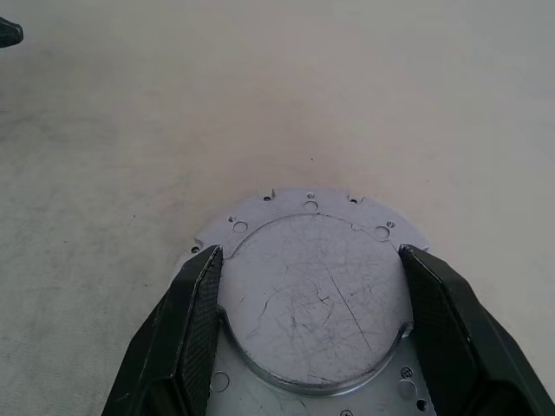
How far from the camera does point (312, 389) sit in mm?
81

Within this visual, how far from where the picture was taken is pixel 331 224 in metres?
0.110

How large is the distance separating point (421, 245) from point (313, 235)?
0.115 ft

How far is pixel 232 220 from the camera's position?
117 millimetres

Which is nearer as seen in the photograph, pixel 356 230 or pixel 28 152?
pixel 356 230

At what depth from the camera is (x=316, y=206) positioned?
11.8 centimetres

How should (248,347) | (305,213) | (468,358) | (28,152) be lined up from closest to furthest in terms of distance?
(468,358) → (248,347) → (305,213) → (28,152)

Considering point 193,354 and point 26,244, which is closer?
point 193,354

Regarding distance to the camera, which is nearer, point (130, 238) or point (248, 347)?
point (248, 347)

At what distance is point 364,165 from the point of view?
0.181m

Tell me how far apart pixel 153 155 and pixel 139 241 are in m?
0.050

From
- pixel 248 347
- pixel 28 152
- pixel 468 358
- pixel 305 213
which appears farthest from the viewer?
pixel 28 152

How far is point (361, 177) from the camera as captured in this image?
176 mm

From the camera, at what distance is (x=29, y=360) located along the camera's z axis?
0.357ft

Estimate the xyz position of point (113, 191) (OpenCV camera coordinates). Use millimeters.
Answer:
(-72, -6, 154)

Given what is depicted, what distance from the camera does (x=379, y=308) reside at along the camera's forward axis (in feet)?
0.302

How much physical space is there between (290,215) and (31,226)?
107 millimetres

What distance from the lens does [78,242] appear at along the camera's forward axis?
13.7 cm

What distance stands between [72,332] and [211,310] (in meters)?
0.062

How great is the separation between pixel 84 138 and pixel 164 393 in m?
0.151

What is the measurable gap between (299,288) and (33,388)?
0.088m

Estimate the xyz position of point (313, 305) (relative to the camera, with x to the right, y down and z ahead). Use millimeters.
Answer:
(11, 27, 92)

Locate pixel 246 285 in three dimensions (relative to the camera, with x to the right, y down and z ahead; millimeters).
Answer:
(-7, 23, 98)
